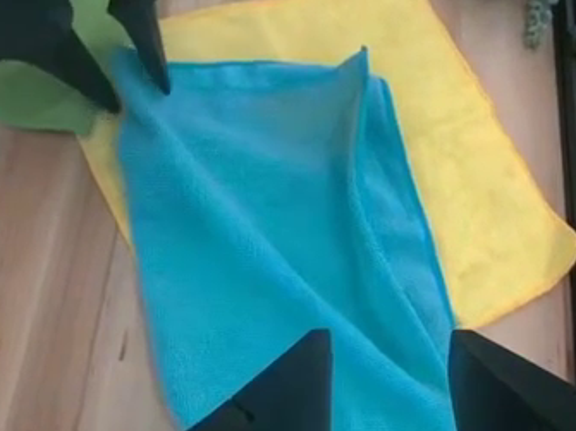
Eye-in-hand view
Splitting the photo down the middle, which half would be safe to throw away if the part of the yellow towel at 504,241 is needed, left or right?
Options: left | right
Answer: left
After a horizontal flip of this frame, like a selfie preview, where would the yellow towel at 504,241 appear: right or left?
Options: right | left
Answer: left
